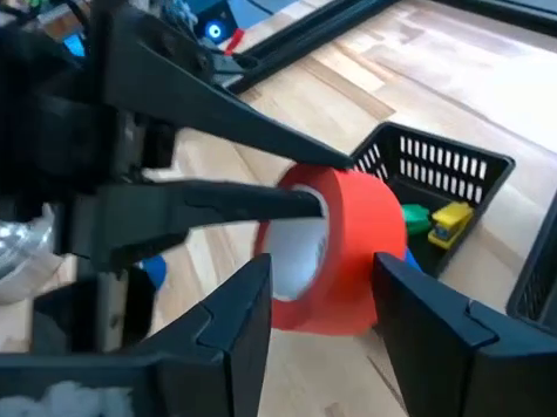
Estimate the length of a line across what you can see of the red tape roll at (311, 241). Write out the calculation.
Physical size ~ 5.1 cm
Opposite edges: (318, 333), (340, 172)
Apparent size = sqrt((340 - 318)**2 + (333 - 172)**2) = 162 px
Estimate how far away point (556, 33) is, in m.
0.405
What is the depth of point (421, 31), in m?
0.498
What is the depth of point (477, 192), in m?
0.296
